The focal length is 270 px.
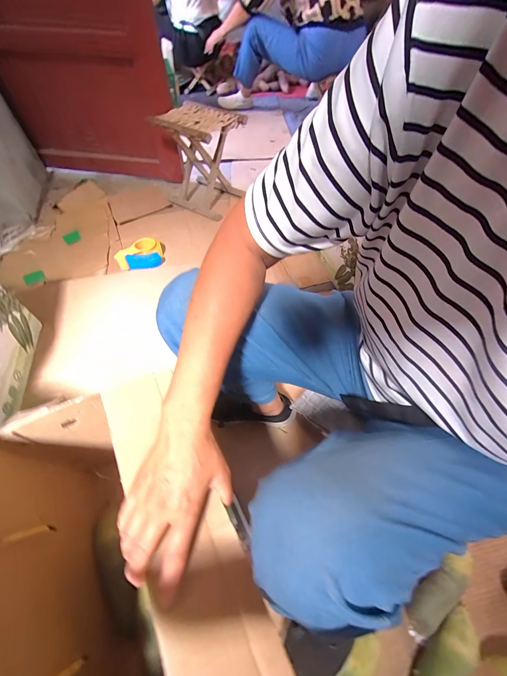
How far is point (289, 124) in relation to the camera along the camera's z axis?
1841mm

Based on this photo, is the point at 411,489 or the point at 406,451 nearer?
the point at 411,489

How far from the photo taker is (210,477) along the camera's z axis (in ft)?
0.909

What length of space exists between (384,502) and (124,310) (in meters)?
1.044

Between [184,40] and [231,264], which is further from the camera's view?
[184,40]

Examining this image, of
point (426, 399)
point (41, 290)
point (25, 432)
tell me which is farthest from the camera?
point (41, 290)

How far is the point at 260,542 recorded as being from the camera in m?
0.198

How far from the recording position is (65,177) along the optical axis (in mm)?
1355

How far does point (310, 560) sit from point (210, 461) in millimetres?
133

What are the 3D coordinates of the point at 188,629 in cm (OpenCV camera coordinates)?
(-5.9, 26.1, 24.1)

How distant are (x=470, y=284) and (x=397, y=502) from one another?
0.174 m

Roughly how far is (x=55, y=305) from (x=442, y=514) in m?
1.167

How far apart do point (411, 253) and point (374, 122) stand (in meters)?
0.102

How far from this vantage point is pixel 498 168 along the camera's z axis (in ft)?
0.543

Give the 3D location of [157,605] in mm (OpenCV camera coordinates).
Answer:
(-87, 242, 244)

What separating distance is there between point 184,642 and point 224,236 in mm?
392

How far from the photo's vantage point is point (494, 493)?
0.831ft

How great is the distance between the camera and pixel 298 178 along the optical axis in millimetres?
231

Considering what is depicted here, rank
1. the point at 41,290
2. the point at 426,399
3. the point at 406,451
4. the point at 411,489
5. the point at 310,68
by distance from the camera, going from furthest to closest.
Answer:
1. the point at 310,68
2. the point at 41,290
3. the point at 426,399
4. the point at 406,451
5. the point at 411,489

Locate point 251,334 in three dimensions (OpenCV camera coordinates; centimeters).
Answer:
(-0.3, -0.4, 36.0)

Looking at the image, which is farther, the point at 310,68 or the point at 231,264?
the point at 310,68

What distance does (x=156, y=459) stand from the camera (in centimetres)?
26.8

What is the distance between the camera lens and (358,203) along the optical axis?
23.7 cm
